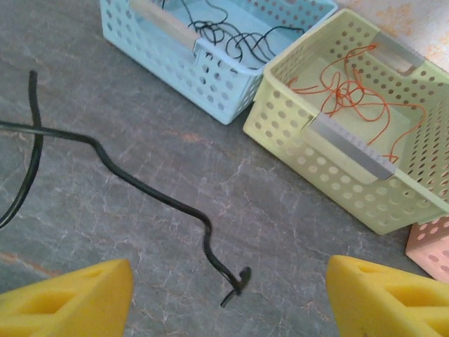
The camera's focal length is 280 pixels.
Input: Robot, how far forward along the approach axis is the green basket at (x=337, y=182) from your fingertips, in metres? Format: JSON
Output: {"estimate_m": 0.174}
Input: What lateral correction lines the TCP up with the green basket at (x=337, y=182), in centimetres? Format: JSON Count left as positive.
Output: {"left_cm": -11.1}
